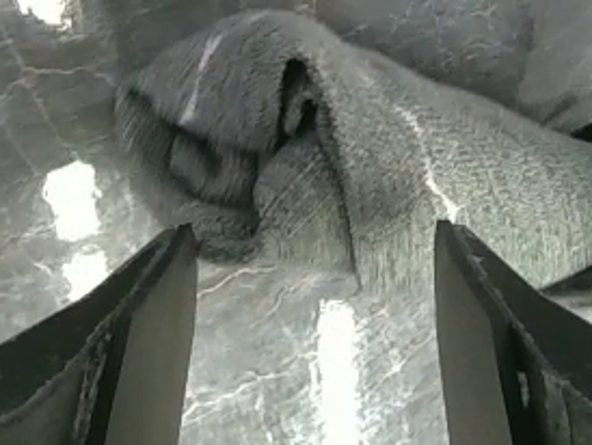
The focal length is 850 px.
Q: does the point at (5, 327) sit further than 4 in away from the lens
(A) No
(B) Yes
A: (B)
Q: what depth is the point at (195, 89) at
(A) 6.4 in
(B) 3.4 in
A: (A)
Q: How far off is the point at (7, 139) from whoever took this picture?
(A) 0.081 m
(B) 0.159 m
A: (B)
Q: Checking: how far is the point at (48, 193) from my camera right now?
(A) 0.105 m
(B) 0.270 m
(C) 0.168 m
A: (C)
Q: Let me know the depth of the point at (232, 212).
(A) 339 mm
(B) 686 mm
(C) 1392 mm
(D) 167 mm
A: (D)
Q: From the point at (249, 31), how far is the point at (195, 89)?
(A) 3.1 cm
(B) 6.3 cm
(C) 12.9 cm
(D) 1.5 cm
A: (D)
